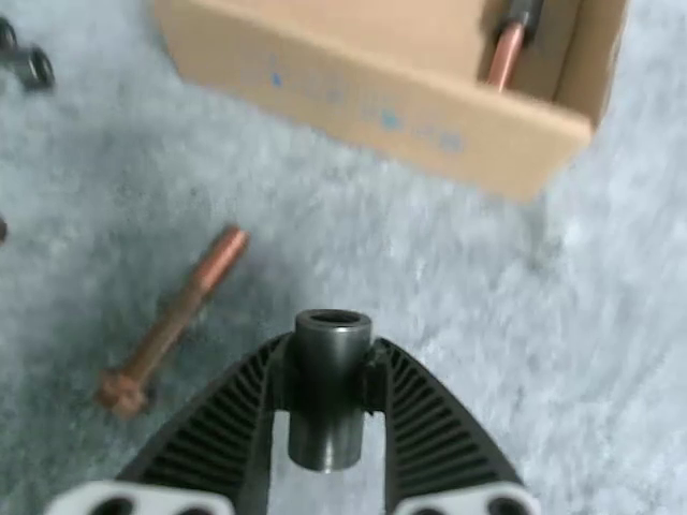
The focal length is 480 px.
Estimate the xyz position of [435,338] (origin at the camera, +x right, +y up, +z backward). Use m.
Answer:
(0.029, -0.029, -0.175)

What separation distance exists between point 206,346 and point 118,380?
0.029m

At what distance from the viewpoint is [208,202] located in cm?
18.7

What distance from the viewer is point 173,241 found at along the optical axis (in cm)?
18.1

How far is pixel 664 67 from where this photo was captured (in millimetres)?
218

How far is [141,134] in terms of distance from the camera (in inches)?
7.62

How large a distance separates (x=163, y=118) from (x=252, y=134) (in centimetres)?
3.6

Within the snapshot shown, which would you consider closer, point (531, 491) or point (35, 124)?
point (531, 491)

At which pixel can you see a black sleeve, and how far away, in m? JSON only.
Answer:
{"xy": [331, 412], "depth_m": 0.115}

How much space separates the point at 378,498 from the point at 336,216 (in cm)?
10.0

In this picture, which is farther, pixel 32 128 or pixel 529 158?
pixel 32 128

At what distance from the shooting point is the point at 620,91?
21.3cm

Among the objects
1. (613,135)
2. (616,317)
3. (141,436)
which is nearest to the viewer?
(141,436)

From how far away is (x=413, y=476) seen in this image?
8.2 cm

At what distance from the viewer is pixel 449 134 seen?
0.555 ft

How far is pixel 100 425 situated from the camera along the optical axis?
0.161m

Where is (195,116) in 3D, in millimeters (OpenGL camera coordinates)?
(-65, 58, -197)
